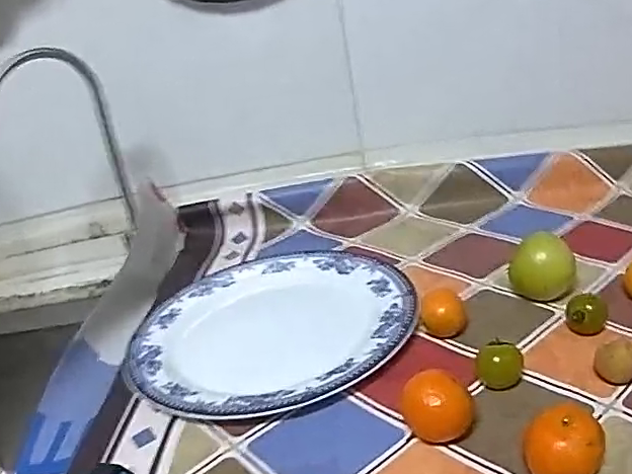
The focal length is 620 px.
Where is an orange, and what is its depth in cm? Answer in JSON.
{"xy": [566, 443], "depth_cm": 28.5}
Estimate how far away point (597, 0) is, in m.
0.568
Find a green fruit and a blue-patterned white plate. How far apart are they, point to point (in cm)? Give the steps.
Green fruit: pixel (544, 264), depth ≈ 43.1 cm
Blue-patterned white plate: pixel (280, 332), depth ≈ 45.8 cm
Offset in the image plane ≈ 19.7 cm
Depth offset = 45.8 - 43.1 = 2.7 cm
Straight-line distance = √(offset in the image plane² + depth offset²) = √(19.7² + 2.7²) = 19.9 cm
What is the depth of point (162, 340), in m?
0.454
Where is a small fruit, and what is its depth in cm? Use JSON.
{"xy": [498, 365], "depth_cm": 36.3}
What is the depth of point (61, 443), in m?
0.392
